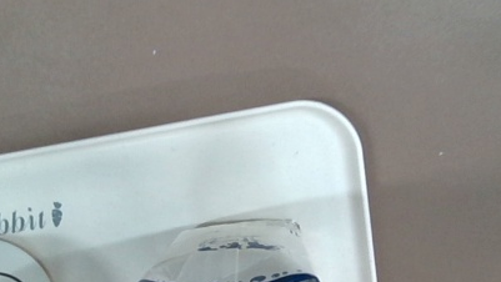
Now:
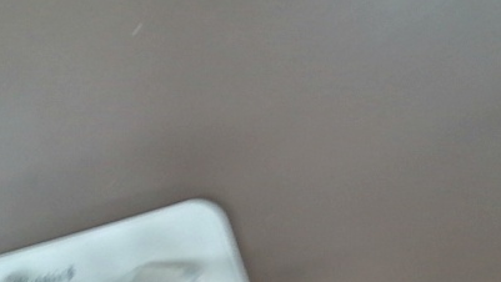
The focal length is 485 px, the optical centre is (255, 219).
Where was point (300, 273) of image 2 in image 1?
[472, 263]
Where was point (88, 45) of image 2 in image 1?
out of view
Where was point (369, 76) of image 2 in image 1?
out of view
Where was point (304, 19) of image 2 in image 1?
out of view
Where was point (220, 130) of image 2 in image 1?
out of view
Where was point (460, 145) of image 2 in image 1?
out of view
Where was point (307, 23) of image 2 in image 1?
out of view
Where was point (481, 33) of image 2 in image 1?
out of view
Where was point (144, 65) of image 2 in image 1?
out of view
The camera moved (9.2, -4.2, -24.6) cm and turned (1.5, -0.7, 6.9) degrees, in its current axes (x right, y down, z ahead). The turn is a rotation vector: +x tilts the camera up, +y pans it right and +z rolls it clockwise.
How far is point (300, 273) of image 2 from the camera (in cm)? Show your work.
Match in image 1: (472, 263)
Lens distortion: small
With the camera's turn undone = (472, 263) rotated by (-1.5, 0.7, -6.9) degrees = (484, 249)
Shift in x = 484 - 300 = 184 px
Pixels from centre = 484 - 255 = 229 px
Depth = (focal length × move right - pixels from centre × move ahead) / shift = (485 × 9.2 - 229 × (-24.6)) / 184 = (4462 - (-5633.4)) / 184 = 10095.4 / 184 = 54.9 cm
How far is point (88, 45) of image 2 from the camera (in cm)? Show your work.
Match in image 1: out of view, so can't triangulate
Depth ≈ 47.8 cm
